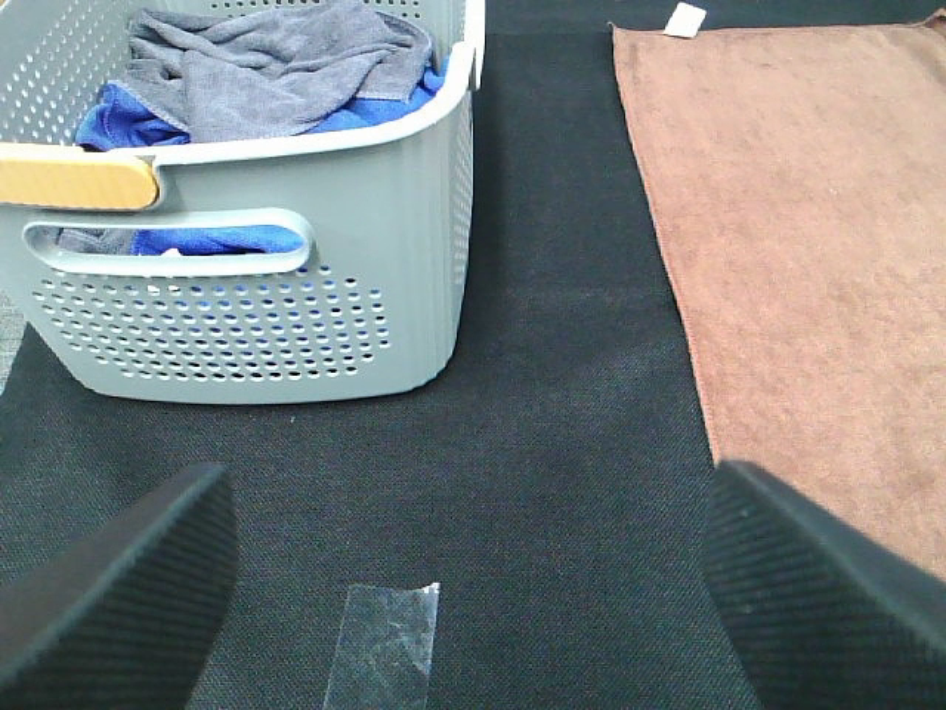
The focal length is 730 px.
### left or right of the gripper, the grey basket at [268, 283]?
Left.

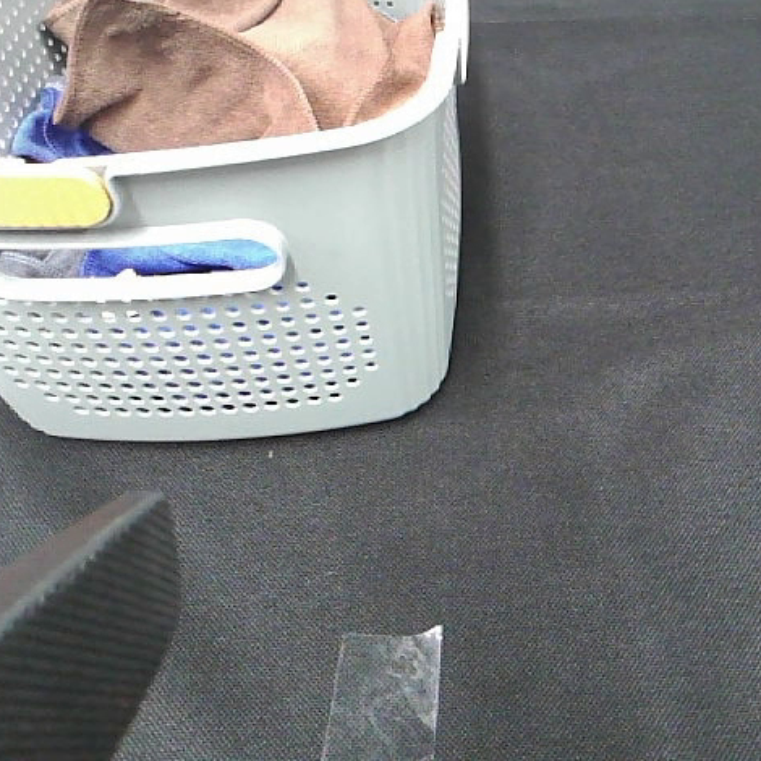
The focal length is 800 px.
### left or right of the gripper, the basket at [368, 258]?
Left.

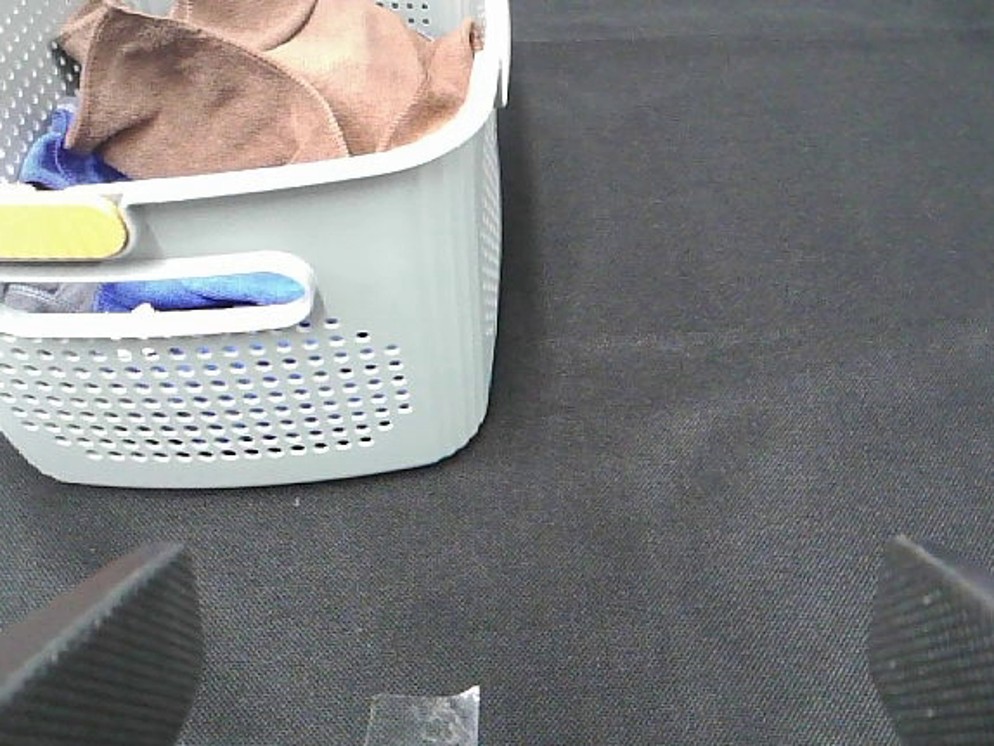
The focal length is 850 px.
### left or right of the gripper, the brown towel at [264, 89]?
Left.

